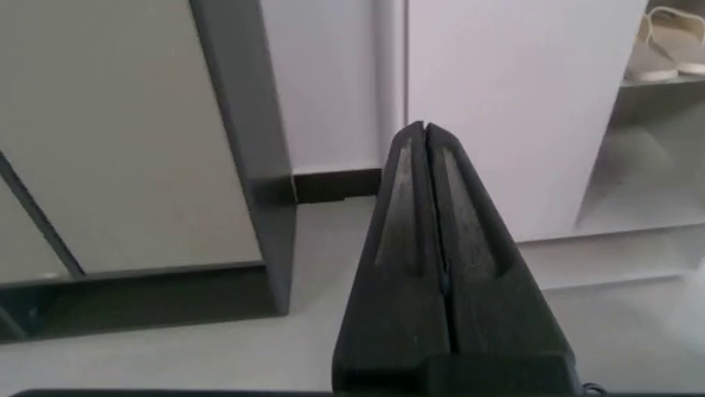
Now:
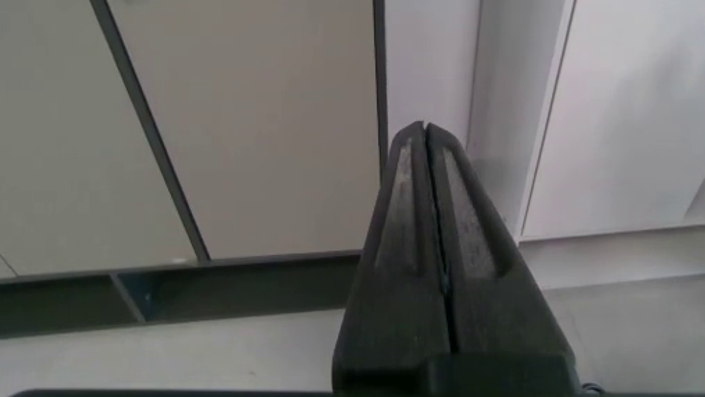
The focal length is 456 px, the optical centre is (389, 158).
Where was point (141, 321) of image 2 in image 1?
[22, 337]
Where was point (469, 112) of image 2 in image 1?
[376, 120]
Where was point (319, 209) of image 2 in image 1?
[185, 223]
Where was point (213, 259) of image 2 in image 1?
[88, 273]
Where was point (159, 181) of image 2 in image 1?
[10, 197]
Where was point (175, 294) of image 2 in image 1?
[64, 308]
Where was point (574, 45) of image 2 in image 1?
[417, 56]
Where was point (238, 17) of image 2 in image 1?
[55, 32]
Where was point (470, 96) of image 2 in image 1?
[376, 105]
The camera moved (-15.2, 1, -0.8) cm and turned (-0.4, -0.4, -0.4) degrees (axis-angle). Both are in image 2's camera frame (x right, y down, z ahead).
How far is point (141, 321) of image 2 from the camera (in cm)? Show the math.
Same point in image 1: (22, 337)
Lens distortion: small
With the camera's turn undone = (22, 337) rotated by (0.4, 0.4, 0.4) degrees = (27, 330)
Parallax in x = 27 − 141 = -114 px
Pixels from centre = 27 − 389 = -362 px
Depth = (focal length × move right − pixels from centre × move ahead) ÷ parallax = (456 × (-15.2) − (-362) × (-0.8)) ÷ (-114) = (-6931.2 − 289.6) ÷ (-114) = -7220.8 ÷ (-114) = 63.3 cm
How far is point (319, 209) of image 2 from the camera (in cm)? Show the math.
Same point in image 1: (185, 223)
Lens distortion: small
With the camera's turn undone = (185, 223) rotated by (0.4, 0.4, 0.4) degrees = (189, 218)
Parallax in x = 189 − 319 = -130 px
Pixels from centre = 189 − 389 = -200 px
Depth = (focal length × move right − pixels from centre × move ahead) ÷ parallax = (456 × (-15.2) − (-200) × (-0.8)) ÷ (-130) = (-6931.2 − 160) ÷ (-130) = -7091.2 ÷ (-130) = 54.5 cm
